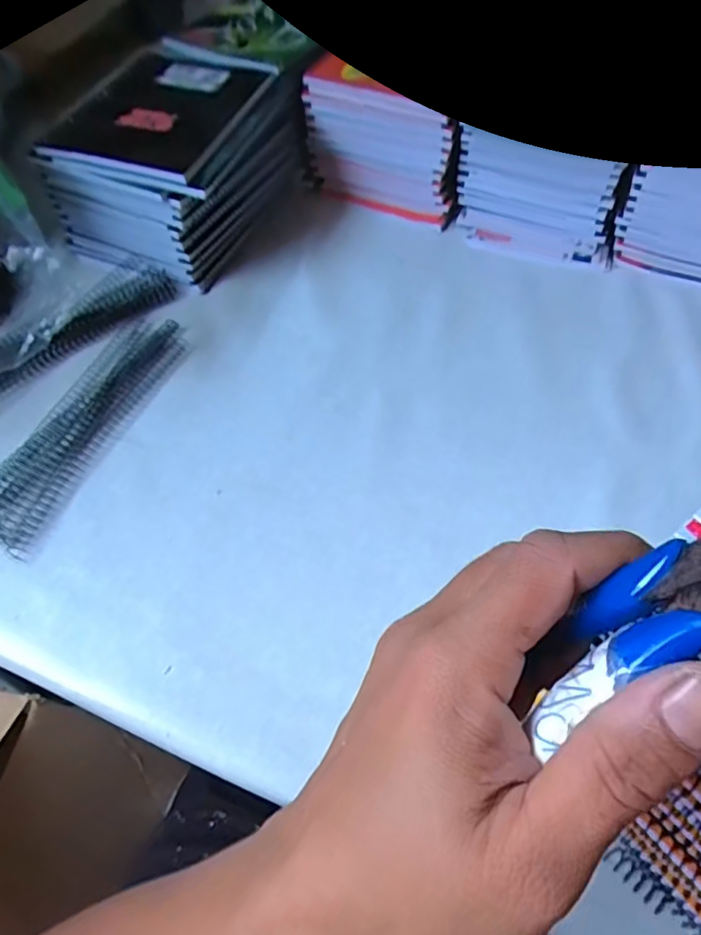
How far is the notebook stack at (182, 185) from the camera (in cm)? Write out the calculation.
Edge pixels: (30, 154), (301, 154)
Actual span ≈ 27.9 cm
Span in pixels = 301 − 30 = 271 px
Focal length ≈ 550 px
Distance from the camera = focal length × actual span / span in pixels = 550 × 27.9 / 271 = 56.6 cm
